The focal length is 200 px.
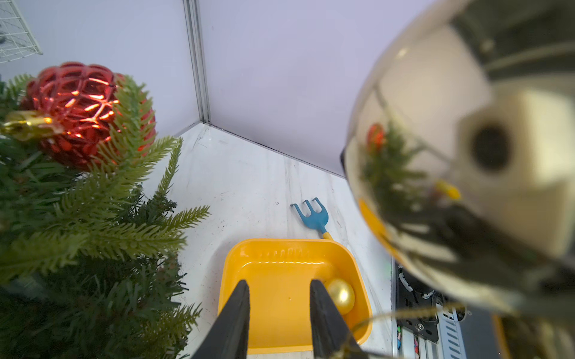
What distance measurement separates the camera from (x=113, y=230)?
0.397 feet

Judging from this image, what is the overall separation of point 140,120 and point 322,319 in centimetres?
11.3

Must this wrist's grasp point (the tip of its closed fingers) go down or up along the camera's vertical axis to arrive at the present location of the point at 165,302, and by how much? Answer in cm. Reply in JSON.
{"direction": "down", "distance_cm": 2.8}

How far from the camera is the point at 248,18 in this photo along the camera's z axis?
1.844 ft

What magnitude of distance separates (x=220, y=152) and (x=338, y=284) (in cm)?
49.6

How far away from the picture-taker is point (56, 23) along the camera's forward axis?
363 mm

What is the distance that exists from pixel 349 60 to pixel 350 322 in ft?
1.809

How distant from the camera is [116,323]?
0.416 feet

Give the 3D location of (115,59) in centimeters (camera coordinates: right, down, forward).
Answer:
(-38.8, -25.5, 46.6)

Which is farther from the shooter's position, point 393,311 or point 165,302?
point 393,311

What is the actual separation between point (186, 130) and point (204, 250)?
0.458 meters

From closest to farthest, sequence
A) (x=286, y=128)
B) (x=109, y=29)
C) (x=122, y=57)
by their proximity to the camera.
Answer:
(x=109, y=29) < (x=122, y=57) < (x=286, y=128)

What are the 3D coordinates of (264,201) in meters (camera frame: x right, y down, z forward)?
(-0.051, 0.062, 0.547)

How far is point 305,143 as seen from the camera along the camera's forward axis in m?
0.714

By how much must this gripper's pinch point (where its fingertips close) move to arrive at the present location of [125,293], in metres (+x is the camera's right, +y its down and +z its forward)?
(-0.099, 0.018, 0.031)

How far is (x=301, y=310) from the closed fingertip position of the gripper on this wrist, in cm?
33.5

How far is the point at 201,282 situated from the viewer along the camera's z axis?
0.386 meters

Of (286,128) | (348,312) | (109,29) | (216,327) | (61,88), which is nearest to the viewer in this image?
(216,327)

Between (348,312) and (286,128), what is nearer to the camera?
(348,312)

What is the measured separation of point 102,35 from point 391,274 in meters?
0.796

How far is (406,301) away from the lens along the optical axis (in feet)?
1.343

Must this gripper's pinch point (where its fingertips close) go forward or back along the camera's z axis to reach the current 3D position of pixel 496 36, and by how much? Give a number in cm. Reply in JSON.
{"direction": "back", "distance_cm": 4.0}

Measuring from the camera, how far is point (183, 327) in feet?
0.479

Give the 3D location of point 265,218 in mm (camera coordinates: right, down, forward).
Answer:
(-43, 98, 509)

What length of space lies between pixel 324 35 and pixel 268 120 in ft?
0.991

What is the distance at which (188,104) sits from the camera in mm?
718
